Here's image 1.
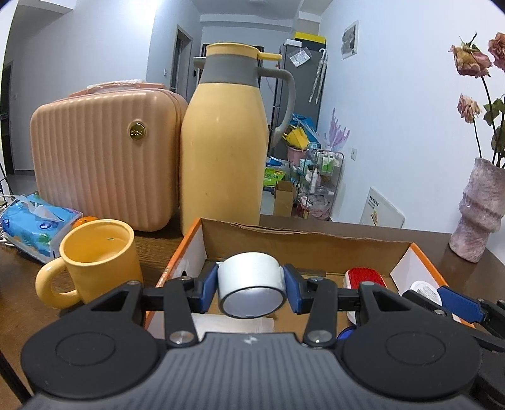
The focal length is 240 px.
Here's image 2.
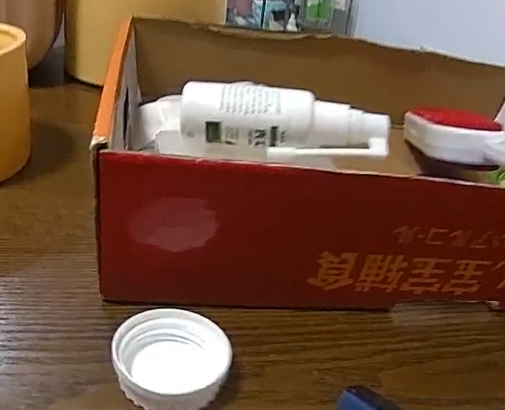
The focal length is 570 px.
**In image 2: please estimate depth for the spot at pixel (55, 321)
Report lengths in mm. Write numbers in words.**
Two hundred twelve millimetres

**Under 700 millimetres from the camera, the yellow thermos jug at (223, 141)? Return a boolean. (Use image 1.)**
True

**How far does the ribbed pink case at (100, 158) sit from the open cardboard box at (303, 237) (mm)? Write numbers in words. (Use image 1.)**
Three hundred twenty-one millimetres

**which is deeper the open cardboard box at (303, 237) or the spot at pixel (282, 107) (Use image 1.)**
The spot at pixel (282, 107)

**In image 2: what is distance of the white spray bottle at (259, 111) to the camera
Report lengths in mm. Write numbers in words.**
Two hundred fifty millimetres

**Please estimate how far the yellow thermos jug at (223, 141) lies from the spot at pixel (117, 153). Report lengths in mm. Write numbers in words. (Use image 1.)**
One hundred sixty millimetres

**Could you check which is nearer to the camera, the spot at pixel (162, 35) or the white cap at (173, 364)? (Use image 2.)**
The white cap at (173, 364)

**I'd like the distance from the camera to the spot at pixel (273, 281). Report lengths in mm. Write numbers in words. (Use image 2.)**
Two hundred twenty-eight millimetres

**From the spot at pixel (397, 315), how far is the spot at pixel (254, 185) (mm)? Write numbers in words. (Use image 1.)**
Three hundred ten millimetres

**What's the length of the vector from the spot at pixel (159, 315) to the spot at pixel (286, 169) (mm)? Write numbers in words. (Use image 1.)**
Two thousand five hundred fifty-nine millimetres

